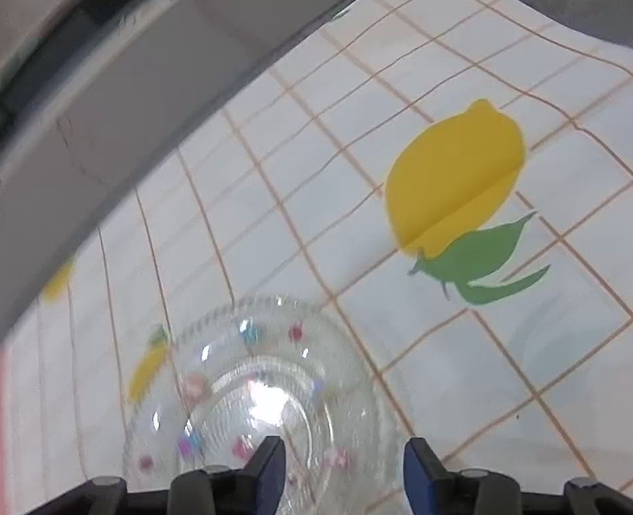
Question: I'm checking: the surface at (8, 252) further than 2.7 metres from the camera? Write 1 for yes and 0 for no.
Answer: 0

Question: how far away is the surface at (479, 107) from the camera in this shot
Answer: The surface at (479, 107) sits about 26.6 centimetres away.

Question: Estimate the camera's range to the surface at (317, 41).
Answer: The surface at (317, 41) sits about 37.8 centimetres away.

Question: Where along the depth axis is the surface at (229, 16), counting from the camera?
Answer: I'd say 124.4 centimetres.

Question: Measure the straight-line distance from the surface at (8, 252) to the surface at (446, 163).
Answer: Estimated: 150.1 centimetres.

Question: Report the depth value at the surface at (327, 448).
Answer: 20.9 centimetres from the camera.

